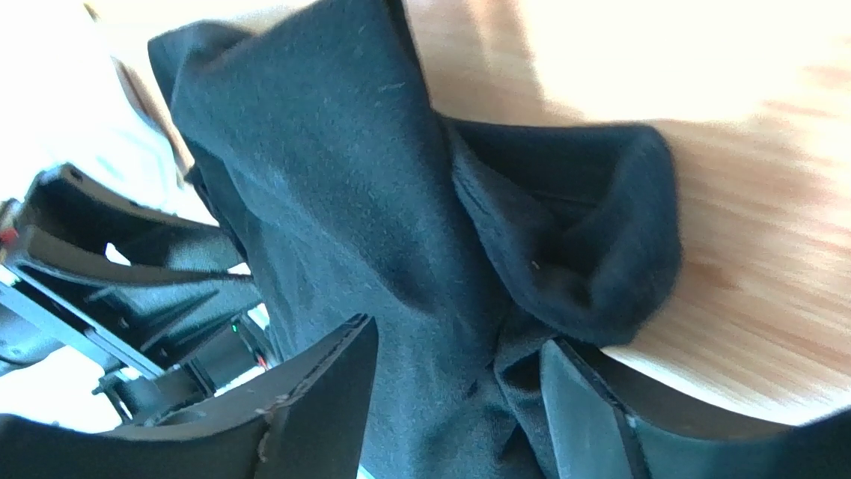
How far should the hand move laterally to line up with the black cloth at 484,233?
7 millimetres to the right.

